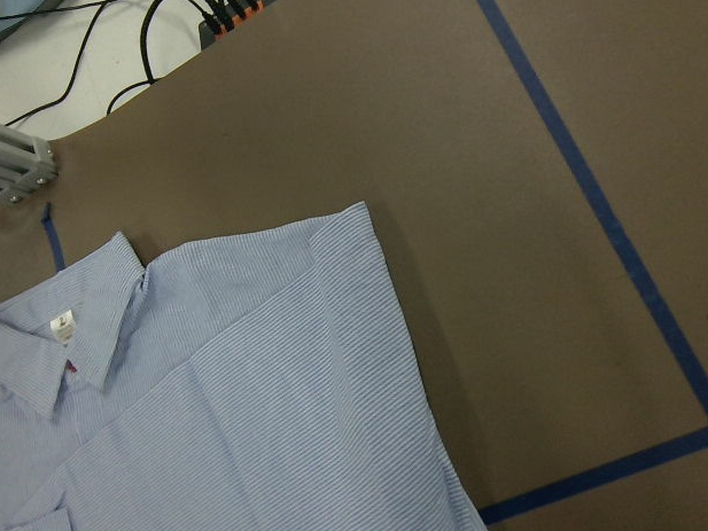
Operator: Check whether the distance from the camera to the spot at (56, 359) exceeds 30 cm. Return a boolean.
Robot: True
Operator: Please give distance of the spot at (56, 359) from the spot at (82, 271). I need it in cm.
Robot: 7.6
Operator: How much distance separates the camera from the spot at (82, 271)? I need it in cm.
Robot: 44.7
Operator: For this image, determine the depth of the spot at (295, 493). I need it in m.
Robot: 0.355
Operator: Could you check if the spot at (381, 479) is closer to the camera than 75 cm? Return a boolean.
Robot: True
